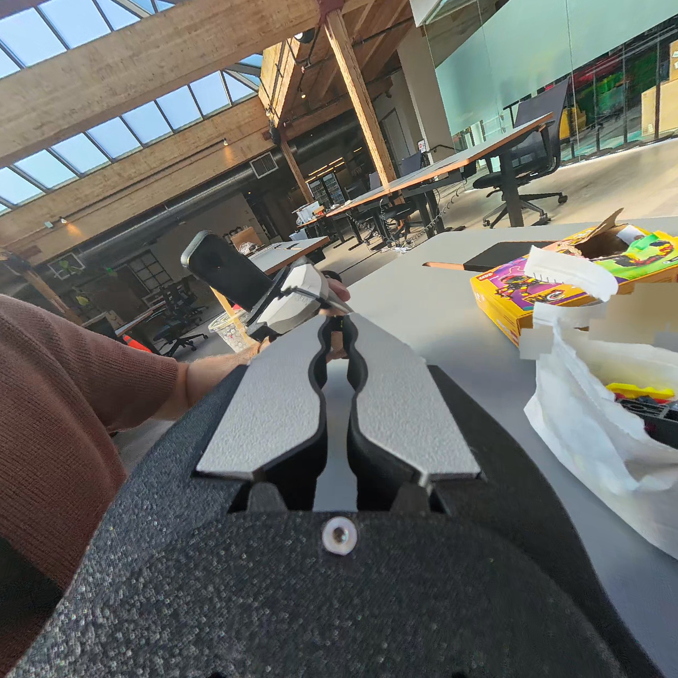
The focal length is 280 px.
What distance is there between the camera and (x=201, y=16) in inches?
126.66

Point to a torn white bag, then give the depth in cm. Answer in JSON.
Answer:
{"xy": [587, 440], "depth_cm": 16.8}

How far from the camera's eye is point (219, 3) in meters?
3.23

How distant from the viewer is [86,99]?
3.13 m

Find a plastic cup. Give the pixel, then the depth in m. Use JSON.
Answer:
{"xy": [230, 331], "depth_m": 0.515}

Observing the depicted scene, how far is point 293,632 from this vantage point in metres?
0.04

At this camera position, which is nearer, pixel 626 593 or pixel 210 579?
pixel 210 579

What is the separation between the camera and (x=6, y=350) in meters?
0.28

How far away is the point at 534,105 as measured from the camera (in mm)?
2497

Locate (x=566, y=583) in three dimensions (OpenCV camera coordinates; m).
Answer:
(0.038, 0.041, 0.048)

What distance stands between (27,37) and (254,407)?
20.805 feet

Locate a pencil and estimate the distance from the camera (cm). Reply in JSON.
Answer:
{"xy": [443, 265], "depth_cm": 61.4}

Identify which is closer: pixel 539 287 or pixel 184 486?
pixel 184 486

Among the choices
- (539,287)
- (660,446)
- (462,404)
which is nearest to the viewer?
(462,404)

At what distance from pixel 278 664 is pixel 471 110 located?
18.729 ft

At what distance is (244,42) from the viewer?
3408 mm

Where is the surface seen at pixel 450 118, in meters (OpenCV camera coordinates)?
(1.787, -3.526, 4.548)

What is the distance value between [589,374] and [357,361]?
0.13 m

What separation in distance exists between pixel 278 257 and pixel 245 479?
2.08m

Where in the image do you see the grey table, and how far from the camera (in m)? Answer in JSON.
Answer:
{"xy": [422, 311], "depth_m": 0.478}

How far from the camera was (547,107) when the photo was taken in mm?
2399
